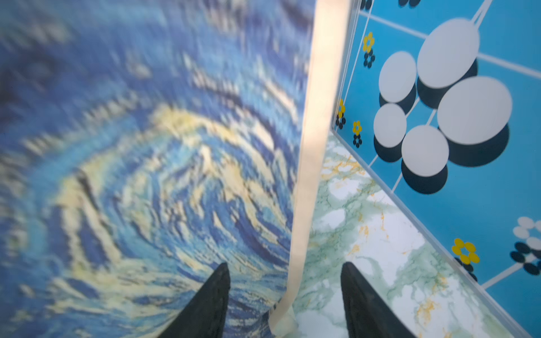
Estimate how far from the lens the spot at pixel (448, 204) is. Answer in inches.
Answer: It's 11.4 in away.
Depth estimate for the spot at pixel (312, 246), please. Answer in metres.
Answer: Roughly 0.241 m from the viewpoint.
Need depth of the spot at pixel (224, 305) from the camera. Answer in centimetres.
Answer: Depth: 8.5 cm.
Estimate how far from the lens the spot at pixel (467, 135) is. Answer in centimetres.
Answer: Around 25.3 cm.
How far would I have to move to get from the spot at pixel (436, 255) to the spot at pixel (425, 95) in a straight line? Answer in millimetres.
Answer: roughly 220 mm
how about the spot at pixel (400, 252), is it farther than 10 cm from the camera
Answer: yes
